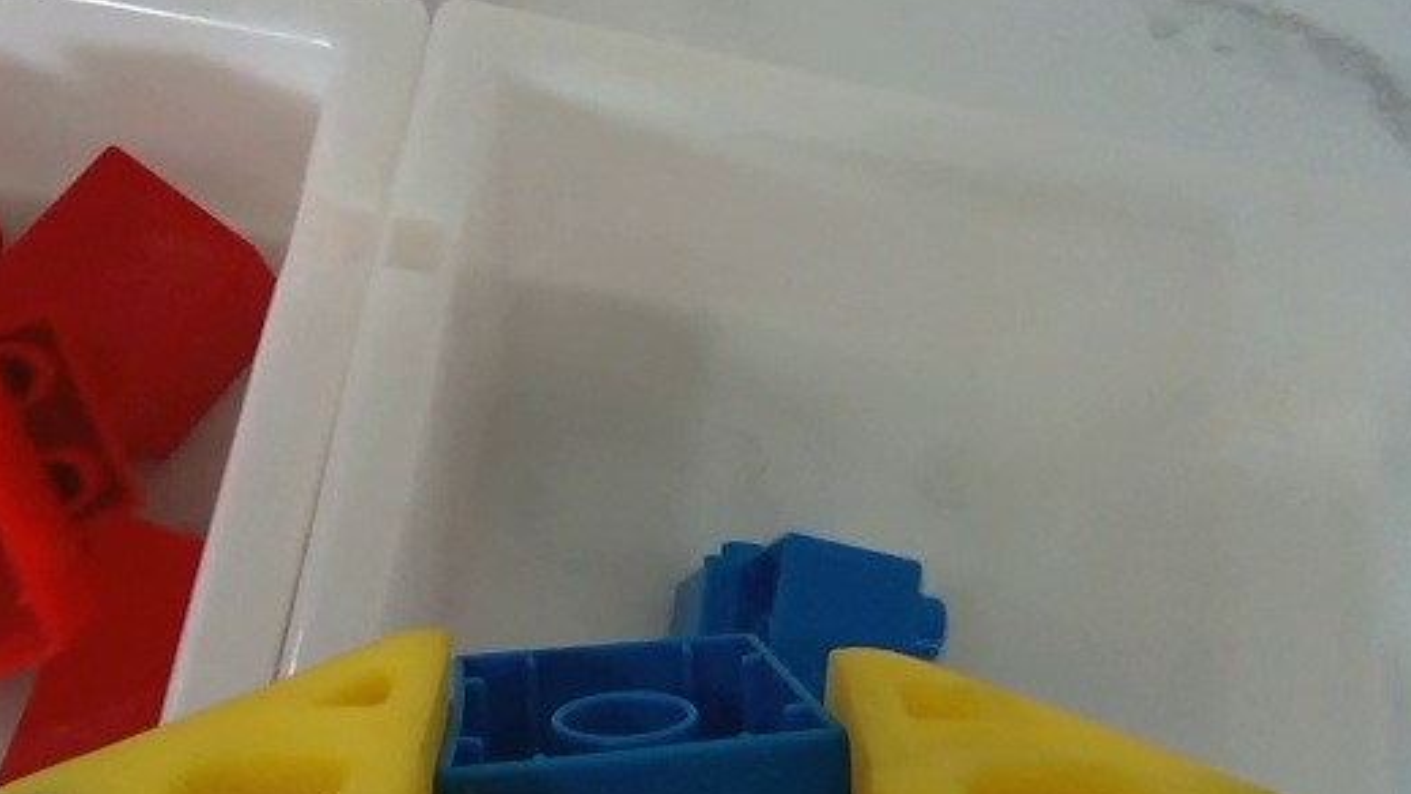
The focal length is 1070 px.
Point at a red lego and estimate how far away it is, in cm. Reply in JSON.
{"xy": [159, 295], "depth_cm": 17.3}
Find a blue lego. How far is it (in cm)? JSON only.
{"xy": [816, 594], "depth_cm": 14.2}
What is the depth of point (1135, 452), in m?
0.150
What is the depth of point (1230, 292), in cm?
14.2
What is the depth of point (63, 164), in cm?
18.8
